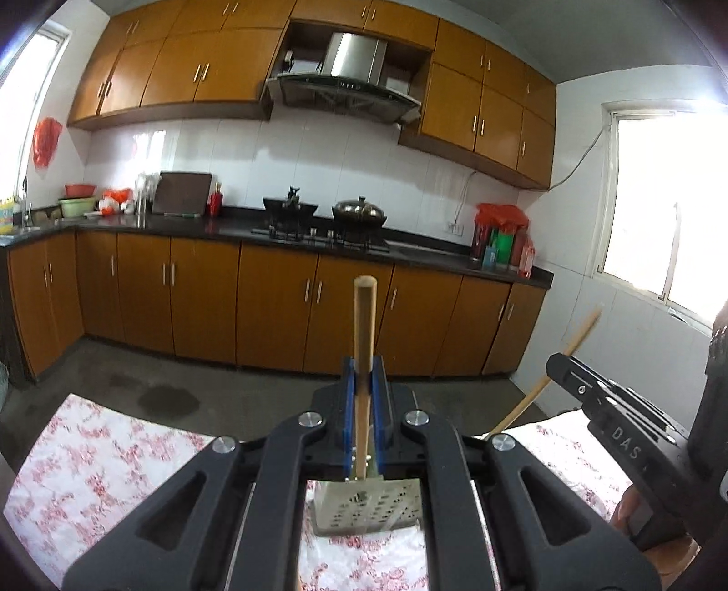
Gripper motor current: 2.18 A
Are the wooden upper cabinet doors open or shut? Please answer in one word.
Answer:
Shut
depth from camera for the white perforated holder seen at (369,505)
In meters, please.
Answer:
0.21m.
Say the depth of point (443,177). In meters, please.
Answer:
1.83m.
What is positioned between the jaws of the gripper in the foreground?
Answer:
A wooden stick
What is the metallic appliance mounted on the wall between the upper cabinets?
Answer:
It is a range hood.
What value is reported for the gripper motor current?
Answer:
The reported gripper motor current is 2.18 A.
